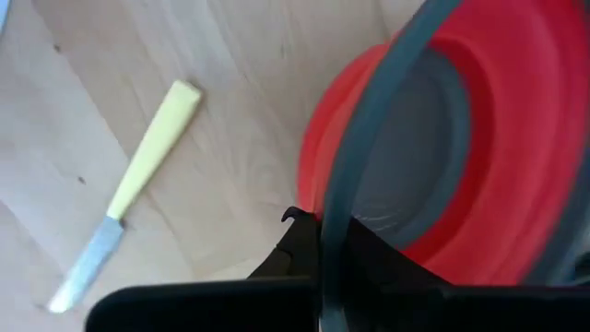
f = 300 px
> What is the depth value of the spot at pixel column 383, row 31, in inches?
7.5 inches, roughly.
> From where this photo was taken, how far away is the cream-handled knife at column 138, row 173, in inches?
Roughly 7.9 inches.
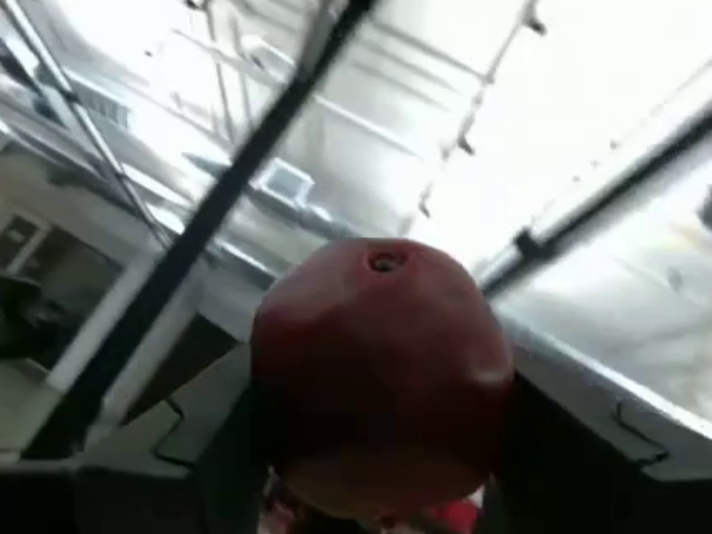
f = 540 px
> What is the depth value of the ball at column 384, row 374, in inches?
3.0 inches, roughly.
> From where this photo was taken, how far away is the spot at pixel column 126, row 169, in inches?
Roughly 210.7 inches.
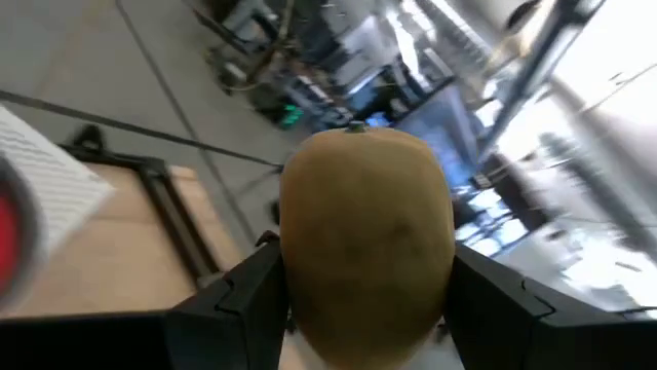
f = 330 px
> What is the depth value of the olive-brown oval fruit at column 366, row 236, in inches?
3.2 inches, roughly.
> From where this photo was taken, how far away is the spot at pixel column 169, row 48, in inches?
Roughly 142.5 inches.
